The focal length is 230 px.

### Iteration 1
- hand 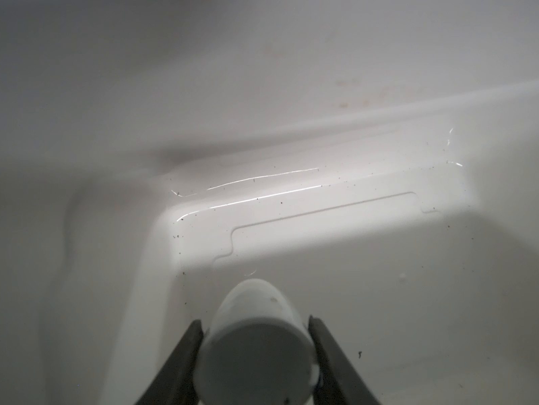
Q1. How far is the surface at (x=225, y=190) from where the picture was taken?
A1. 19.6 centimeters

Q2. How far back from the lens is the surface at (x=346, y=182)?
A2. 20.7 centimeters


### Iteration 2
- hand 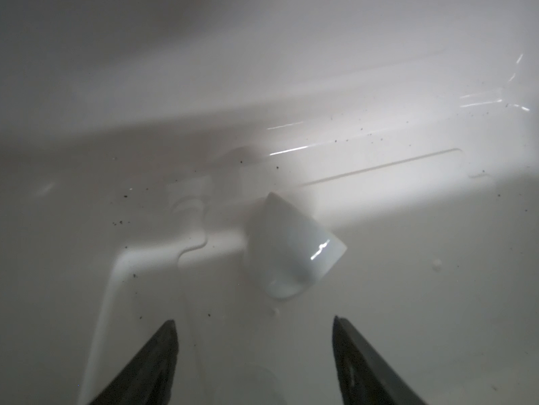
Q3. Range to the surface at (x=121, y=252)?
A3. 12.4 centimeters

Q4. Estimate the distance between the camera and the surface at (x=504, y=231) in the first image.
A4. 22.7 centimeters

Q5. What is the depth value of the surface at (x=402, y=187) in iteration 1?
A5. 21.4 centimeters

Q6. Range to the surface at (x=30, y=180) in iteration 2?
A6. 11.3 centimeters

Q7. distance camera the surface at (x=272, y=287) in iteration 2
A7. 13.9 centimeters

